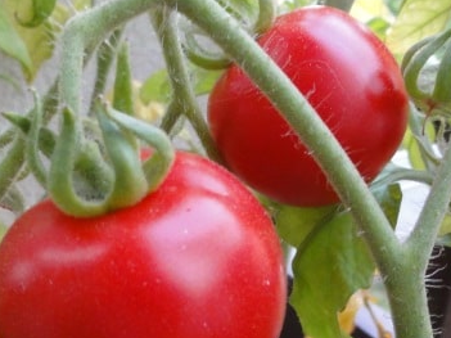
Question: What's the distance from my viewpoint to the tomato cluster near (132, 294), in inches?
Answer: It's roughly 4.9 inches from the lens.

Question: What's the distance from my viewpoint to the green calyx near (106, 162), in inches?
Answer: It's roughly 5.1 inches from the lens.

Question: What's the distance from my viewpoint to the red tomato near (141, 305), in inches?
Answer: It's roughly 4.9 inches from the lens.

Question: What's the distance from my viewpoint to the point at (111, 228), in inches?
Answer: It's roughly 5.0 inches from the lens.

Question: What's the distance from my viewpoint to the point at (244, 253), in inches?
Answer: It's roughly 5.1 inches from the lens.

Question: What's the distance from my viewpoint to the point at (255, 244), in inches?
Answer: It's roughly 5.2 inches from the lens.

